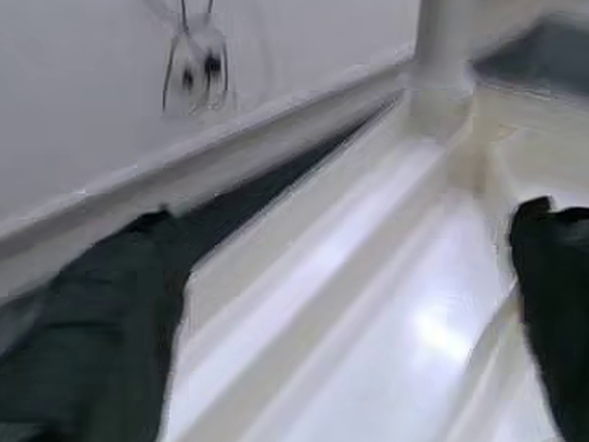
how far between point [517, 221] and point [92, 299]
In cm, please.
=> 6.5 centimetres
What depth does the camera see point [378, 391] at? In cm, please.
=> 26.2 centimetres
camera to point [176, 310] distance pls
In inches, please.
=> 3.6 inches
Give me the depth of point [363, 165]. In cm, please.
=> 38.1 centimetres
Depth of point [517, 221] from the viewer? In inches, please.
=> 4.1 inches
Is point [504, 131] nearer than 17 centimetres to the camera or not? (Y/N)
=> N
